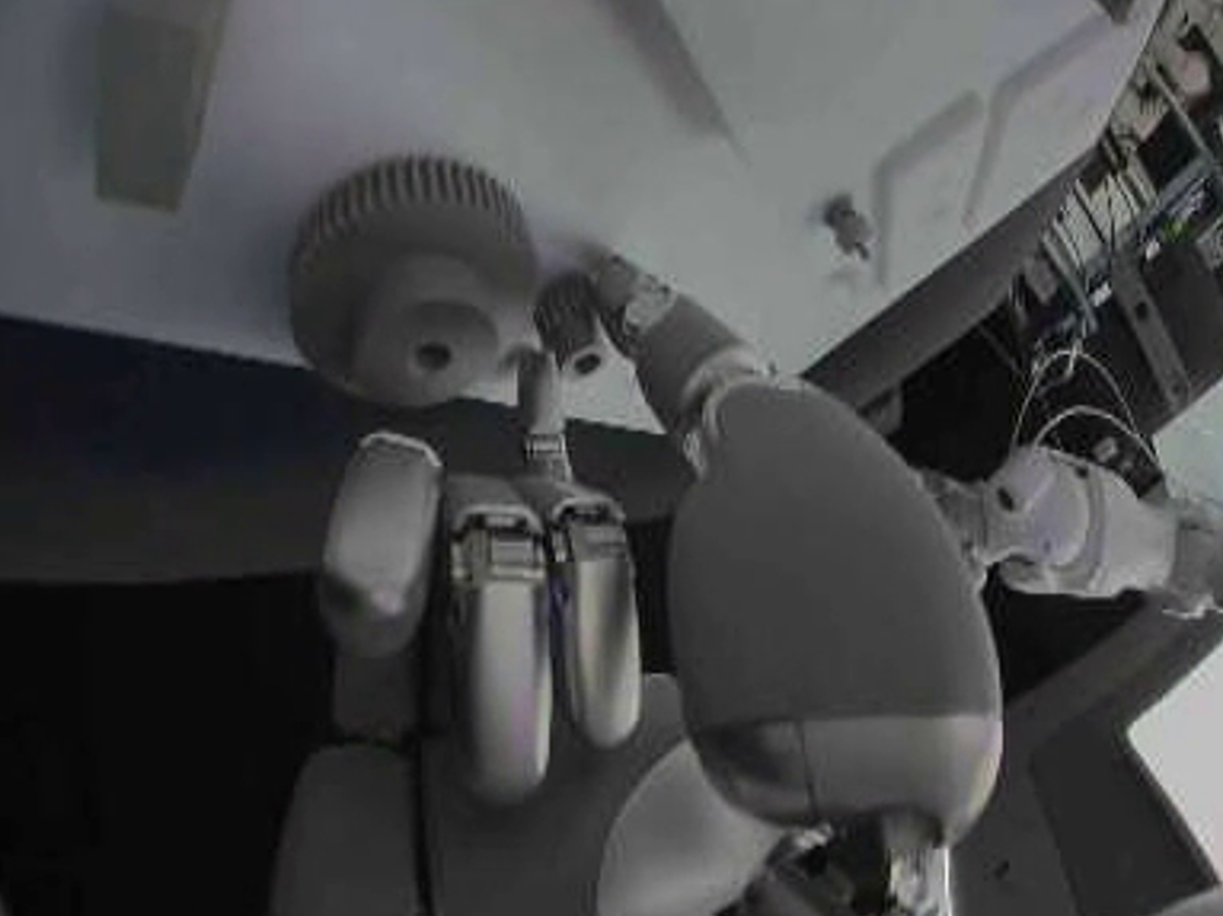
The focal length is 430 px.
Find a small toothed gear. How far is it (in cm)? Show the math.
Position in the image: (410, 266)
Edge pixels: (415, 157), (415, 406)
Apparent span = 406 - 157 = 249 px
Actual span ≈ 4.8 cm
Depth = focal length × actual span / apparent span = 430 × 4.8 / 249 = 8.3 cm
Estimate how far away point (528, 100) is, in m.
0.075
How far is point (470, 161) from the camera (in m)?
0.080
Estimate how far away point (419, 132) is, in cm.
6.9
